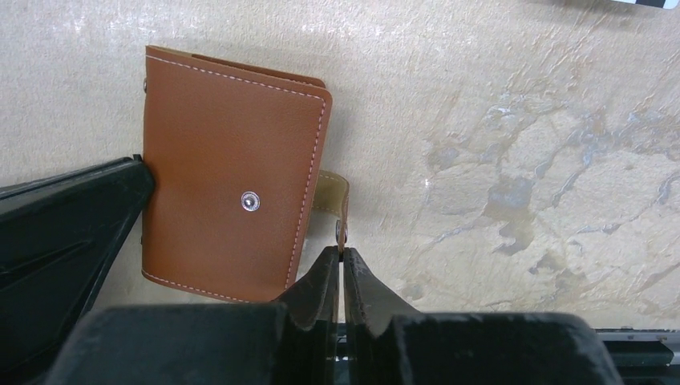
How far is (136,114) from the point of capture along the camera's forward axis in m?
0.15

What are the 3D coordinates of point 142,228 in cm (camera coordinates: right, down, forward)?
(-9.6, 1.5, 16.3)

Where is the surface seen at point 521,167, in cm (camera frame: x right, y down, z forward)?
(9.1, -1.6, 18.0)

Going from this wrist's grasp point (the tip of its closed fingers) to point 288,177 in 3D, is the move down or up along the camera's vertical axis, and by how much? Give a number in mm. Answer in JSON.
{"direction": "up", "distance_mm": 34}

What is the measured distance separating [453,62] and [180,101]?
120 millimetres

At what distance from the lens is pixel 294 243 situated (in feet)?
0.51

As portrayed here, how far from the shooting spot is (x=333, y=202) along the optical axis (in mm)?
172

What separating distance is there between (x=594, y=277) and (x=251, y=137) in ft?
0.71

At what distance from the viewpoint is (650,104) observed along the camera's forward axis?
17.5 centimetres

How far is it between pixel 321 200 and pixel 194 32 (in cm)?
9.2

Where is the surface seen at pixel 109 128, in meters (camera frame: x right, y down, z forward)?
(-0.106, -0.031, 0.155)

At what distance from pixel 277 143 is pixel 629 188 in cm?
19.3

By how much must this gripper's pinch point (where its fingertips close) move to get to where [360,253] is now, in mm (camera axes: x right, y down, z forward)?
(10, 4, 42)

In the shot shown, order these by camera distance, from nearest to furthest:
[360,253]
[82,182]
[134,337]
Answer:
[134,337]
[82,182]
[360,253]

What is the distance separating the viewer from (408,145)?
6.72 inches

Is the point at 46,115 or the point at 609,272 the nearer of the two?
the point at 46,115

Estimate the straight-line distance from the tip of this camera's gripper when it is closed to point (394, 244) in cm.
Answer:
5.0

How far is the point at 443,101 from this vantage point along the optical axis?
165 mm

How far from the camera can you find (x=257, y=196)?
0.15 metres

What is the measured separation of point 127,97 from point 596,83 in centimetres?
21.9

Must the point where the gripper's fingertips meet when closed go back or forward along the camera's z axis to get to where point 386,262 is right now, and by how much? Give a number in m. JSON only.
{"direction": "forward", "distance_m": 0.045}

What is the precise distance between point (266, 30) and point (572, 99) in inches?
5.88

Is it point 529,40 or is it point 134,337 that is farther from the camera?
point 529,40

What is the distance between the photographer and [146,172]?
14.9 cm

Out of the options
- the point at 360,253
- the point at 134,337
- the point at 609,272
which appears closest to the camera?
the point at 134,337

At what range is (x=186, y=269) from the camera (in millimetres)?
163

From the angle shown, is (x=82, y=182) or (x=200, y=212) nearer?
(x=82, y=182)
